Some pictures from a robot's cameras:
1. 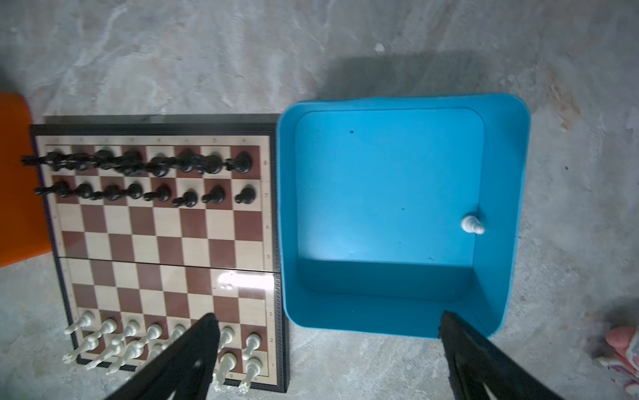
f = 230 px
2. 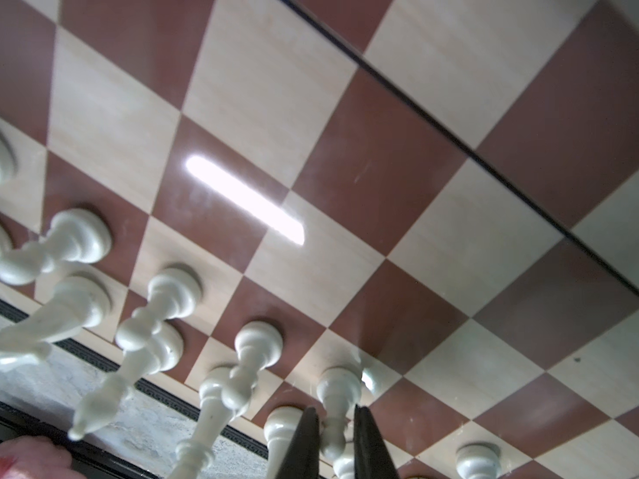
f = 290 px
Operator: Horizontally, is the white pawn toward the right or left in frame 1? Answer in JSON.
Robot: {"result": "left"}
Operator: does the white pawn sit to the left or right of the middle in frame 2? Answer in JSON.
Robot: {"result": "left"}
